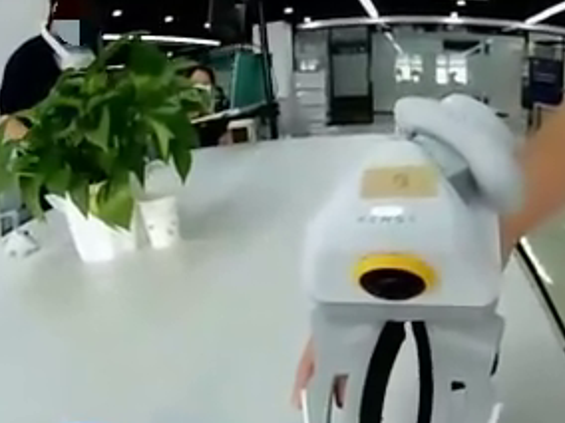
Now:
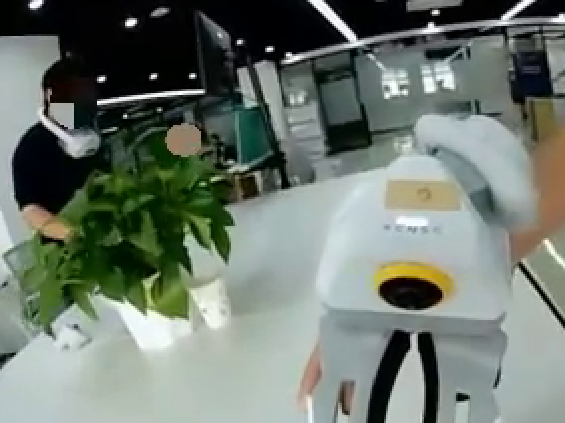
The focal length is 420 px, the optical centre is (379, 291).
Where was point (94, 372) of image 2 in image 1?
[36, 281]
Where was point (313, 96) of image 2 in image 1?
[324, 65]
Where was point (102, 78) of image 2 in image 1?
[117, 11]
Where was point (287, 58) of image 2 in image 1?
[305, 23]
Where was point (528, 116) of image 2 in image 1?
[533, 121]
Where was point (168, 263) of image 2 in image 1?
[119, 169]
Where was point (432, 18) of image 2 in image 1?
[457, 9]
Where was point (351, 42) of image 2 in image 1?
[371, 18]
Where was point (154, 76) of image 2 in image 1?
[169, 18]
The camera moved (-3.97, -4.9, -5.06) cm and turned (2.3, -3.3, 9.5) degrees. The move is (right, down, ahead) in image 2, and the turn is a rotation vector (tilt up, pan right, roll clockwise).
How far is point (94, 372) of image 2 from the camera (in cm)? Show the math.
Match in image 1: (36, 281)
Lens distortion: too large to triangulate
Depth ≈ 60.7 cm
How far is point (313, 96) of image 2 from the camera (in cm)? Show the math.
Match in image 1: (324, 65)
Lens distortion: too large to triangulate
Depth ≈ 527.4 cm
